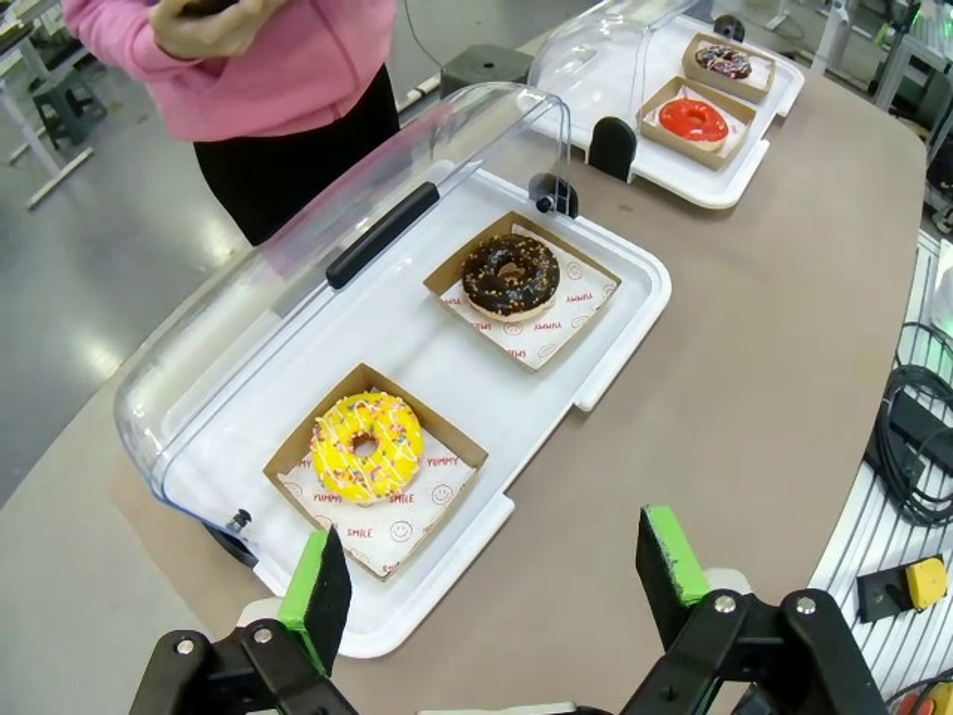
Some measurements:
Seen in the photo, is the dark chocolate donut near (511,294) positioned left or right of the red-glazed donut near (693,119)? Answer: left
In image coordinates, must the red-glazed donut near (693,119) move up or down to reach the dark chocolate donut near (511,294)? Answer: down
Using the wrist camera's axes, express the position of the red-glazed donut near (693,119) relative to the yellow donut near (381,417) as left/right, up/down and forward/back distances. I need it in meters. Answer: right by 0.353 metres, up by 0.355 metres, forward by 0.168 metres
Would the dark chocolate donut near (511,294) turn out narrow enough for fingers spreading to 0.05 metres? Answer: no
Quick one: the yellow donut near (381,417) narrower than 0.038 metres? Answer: no
